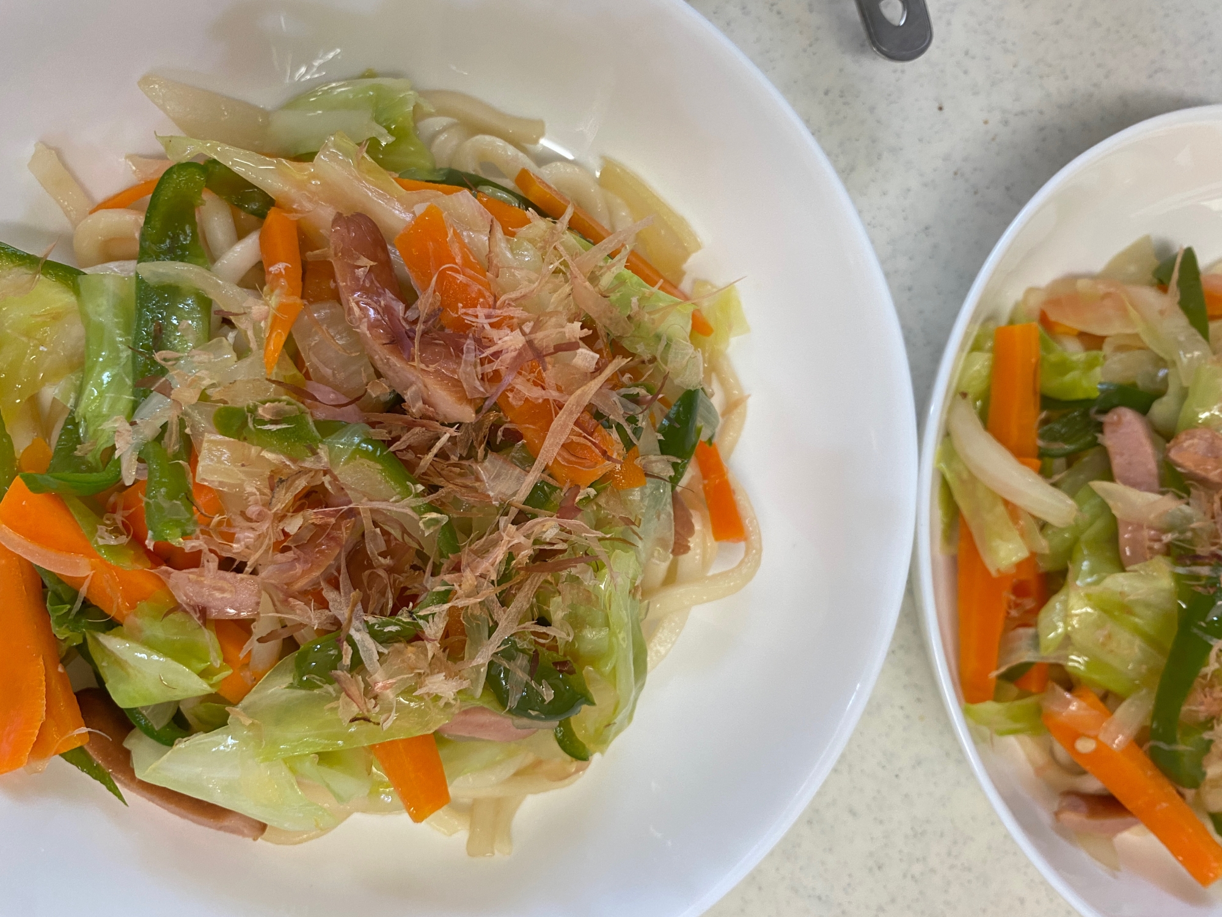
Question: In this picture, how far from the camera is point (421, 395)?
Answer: roughly 16.2 centimeters

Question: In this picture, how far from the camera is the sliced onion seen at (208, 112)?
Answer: roughly 18.5 centimeters

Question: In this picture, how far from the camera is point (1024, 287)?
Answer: roughly 22.8 centimeters

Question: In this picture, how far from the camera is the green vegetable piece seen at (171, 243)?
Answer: roughly 17.5 centimeters

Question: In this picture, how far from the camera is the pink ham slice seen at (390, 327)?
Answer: roughly 16.1 centimeters

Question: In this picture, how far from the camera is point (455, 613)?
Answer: roughly 16.5 centimeters

